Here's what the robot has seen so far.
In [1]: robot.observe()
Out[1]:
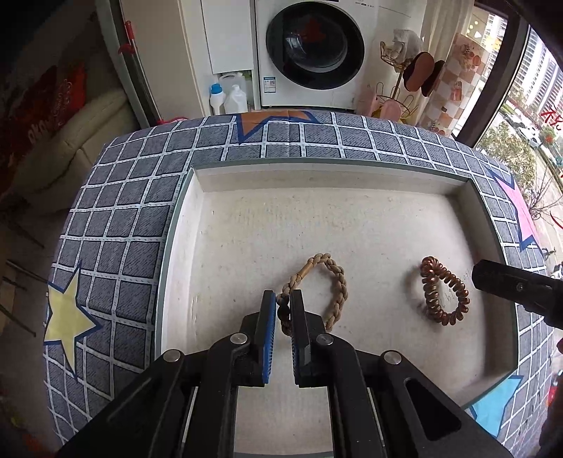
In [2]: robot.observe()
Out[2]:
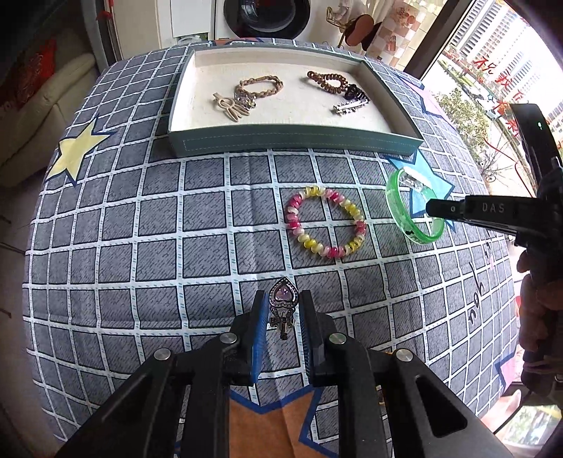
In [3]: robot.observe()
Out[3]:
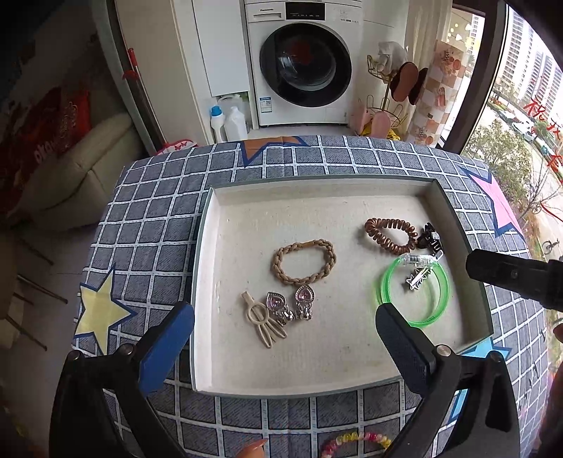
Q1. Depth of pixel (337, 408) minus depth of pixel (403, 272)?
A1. roughly -6 cm

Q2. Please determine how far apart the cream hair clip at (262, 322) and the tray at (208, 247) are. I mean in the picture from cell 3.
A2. roughly 9 cm

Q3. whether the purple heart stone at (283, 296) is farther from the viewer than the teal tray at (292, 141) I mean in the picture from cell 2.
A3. no

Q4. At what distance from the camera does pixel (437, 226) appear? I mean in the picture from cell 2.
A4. roughly 19 cm

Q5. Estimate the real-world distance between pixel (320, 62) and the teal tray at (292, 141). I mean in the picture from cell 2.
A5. roughly 22 cm

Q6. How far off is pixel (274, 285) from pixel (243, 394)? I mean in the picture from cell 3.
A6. roughly 10 cm

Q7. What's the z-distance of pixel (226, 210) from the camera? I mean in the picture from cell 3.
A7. roughly 25 cm

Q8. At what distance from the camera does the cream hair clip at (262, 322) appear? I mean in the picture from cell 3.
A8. roughly 18 cm

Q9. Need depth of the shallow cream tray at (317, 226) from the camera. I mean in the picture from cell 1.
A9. roughly 17 cm

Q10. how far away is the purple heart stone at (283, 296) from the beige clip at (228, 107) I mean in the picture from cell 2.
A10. roughly 21 cm

